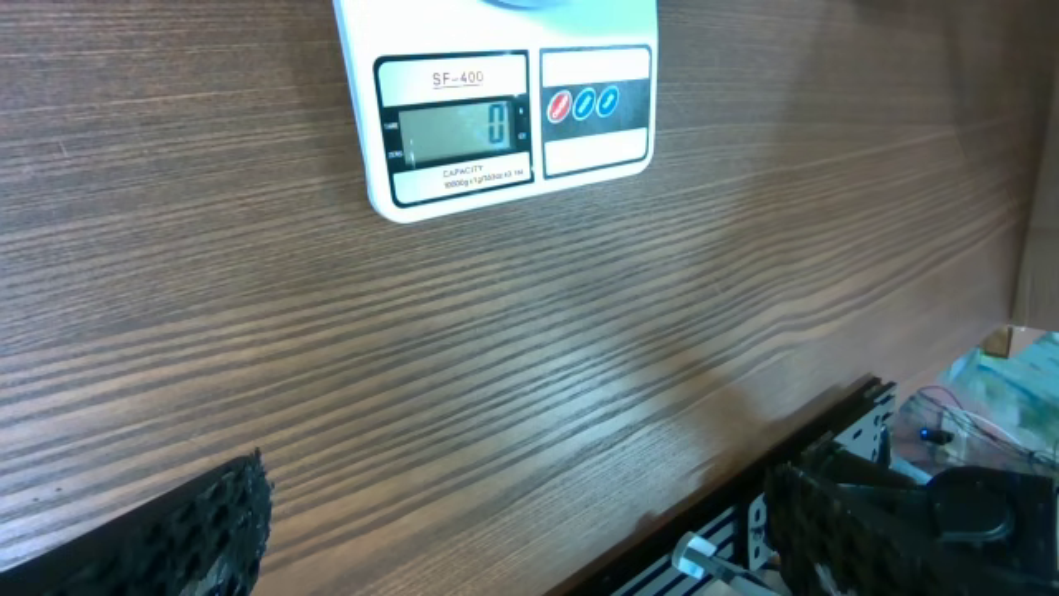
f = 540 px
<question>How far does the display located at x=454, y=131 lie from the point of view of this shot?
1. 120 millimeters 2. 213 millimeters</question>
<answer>2</answer>
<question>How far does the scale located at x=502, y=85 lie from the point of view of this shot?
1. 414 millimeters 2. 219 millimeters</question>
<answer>2</answer>
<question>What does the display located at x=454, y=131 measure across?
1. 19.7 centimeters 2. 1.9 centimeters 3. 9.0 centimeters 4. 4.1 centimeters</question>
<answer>2</answer>
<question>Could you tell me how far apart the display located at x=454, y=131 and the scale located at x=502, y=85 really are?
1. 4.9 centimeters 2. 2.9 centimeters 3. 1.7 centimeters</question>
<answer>2</answer>
